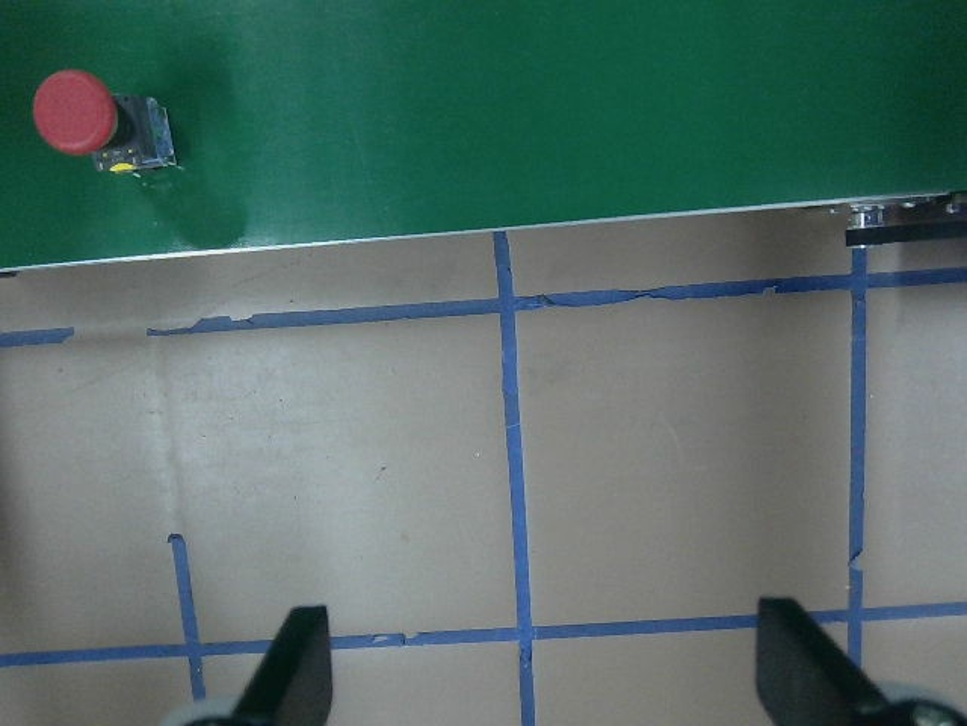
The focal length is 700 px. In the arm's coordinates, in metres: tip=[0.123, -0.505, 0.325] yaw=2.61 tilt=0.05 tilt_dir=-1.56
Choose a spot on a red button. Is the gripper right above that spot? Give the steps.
Red button: pixel (76, 112)
Where the gripper would land: (516, 411)
Gap right in the image ≈ -0.211 m
Gap up in the image ≈ 0.172 m
Image right, in the arm's axes = (cos(yaw), sin(yaw)) = (cos(2.61), sin(2.61)) = (-0.862, 0.507)
Image up, in the arm's axes = (-sin(yaw), cos(yaw)) = (-0.507, -0.862)
Move = gap right × image right + gap up × image up = -0.211 × (-0.862, 0.507) + 0.172 × (-0.507, -0.862) = (0.095, -0.255) m
Goal = tip + move = (0.123, -0.505) + (0.095, -0.255) = (0.218, -0.760) m
Distance to move = √(0.095² + (-0.255)²) = 0.272 m
Lined up (within 0.02 m)? 0.272 ≥ 0.02, so no
